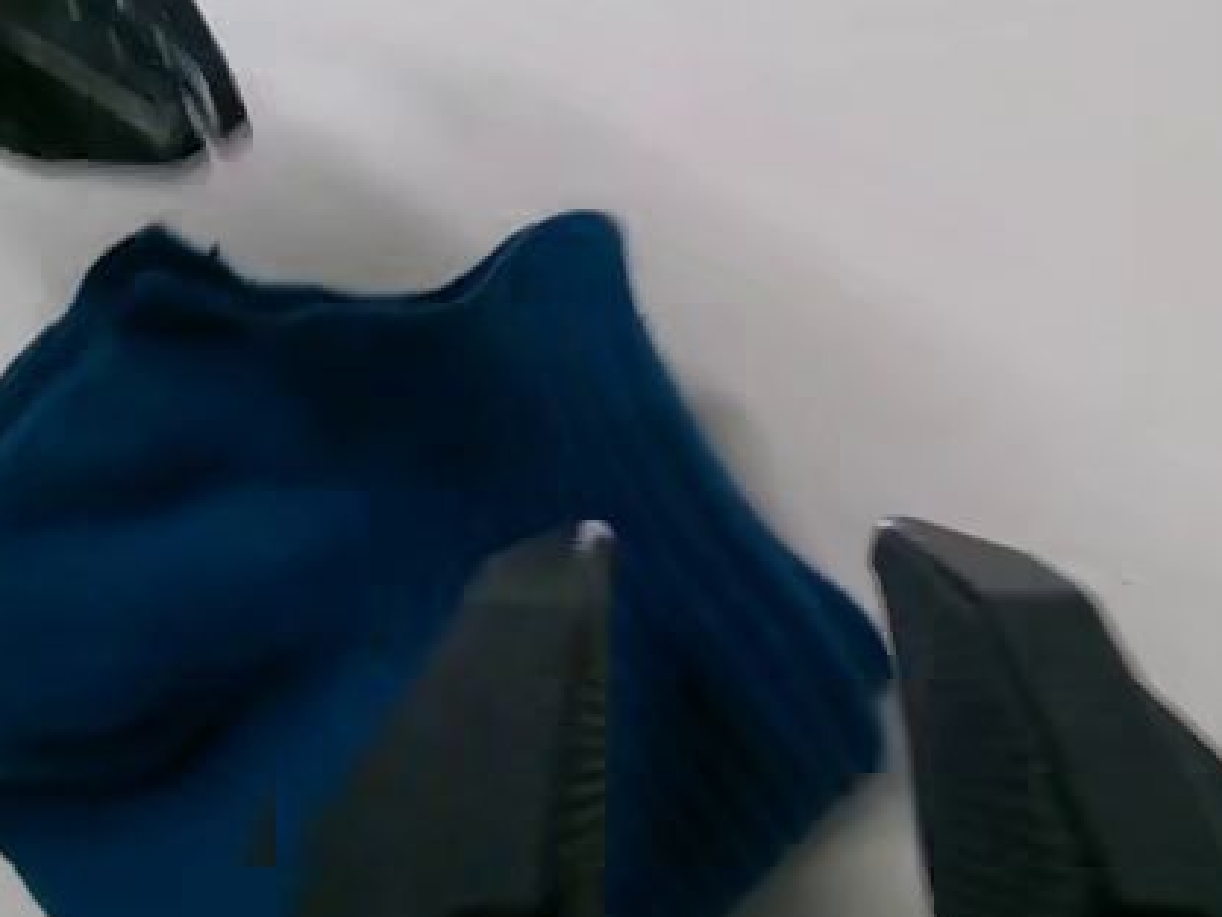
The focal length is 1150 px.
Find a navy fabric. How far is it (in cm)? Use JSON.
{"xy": [186, 559], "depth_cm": 13.1}
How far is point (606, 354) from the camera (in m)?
0.137
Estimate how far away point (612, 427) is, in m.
0.132
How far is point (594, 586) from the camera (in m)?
0.082
